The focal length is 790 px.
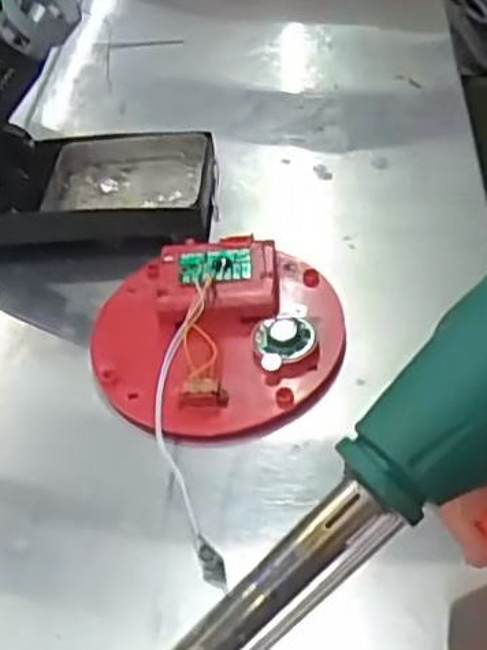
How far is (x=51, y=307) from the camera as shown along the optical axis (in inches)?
21.52

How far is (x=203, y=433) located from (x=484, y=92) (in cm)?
86.0

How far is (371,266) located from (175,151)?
0.15m

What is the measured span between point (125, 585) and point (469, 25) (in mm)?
915

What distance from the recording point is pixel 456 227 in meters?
0.44

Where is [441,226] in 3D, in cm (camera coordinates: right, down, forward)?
(10.8, -5.4, 43.9)

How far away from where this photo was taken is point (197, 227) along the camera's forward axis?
1.450 feet

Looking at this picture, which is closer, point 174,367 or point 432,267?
point 174,367

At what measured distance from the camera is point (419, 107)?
1.20 meters

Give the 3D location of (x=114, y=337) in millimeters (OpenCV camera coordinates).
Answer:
(-64, 6, 390)

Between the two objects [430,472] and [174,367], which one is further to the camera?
[174,367]

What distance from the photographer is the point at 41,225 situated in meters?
0.45

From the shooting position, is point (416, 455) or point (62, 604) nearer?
point (416, 455)

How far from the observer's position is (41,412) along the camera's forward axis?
547mm

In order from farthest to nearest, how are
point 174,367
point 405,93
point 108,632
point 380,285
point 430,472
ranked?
1. point 405,93
2. point 380,285
3. point 174,367
4. point 108,632
5. point 430,472

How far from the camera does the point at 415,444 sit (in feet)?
0.61

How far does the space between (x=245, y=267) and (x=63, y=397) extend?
0.716 feet

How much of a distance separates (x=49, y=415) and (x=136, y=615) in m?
0.27

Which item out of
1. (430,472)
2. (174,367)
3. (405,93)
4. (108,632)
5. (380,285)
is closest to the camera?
(430,472)

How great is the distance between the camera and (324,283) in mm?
406

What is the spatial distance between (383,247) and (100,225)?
15.7cm

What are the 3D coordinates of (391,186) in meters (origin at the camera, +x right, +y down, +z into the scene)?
(0.086, -0.080, 0.466)

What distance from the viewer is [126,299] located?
15.86 inches
